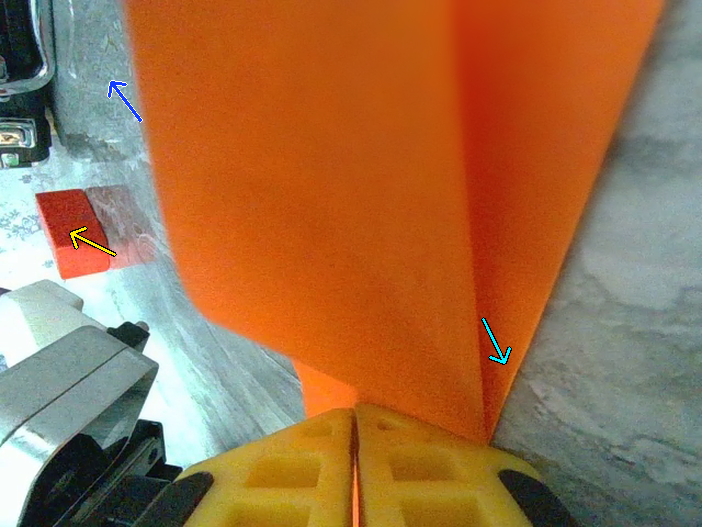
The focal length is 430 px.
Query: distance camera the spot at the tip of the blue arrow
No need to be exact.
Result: The spot at the tip of the blue arrow sits about 195 mm away.
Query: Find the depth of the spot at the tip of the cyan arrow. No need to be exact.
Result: Roughly 65 mm from the viewpoint.
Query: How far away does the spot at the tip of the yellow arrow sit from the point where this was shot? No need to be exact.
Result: That's 278 mm.
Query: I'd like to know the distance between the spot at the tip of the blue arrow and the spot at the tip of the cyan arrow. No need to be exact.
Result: About 211 mm apart.
